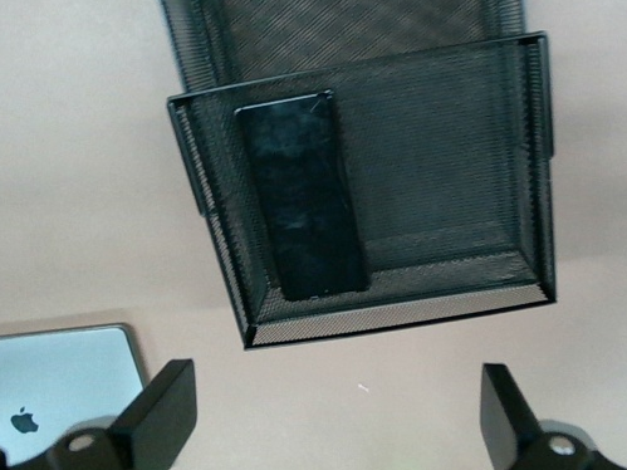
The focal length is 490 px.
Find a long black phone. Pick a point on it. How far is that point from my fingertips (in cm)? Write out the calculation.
Where the fingertips would meet: at (343, 375), depth ~ 16.4 cm
Long black phone: at (300, 195), depth ~ 35.4 cm
Forward = object depth - fingertip depth = 35.4 - 16.4 = 19.0 cm
Right of the fingertips ~ -4.3 cm
Down from the fingertips ~ -6.2 cm
Total distance = sqrt(forward**2 + right**2 + down**2) = sqrt(19.0**2 + (-4.3)**2 + (-6.2)**2) = 20.4 cm
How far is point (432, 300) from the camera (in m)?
0.39
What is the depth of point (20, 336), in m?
0.55
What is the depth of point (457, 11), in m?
0.45
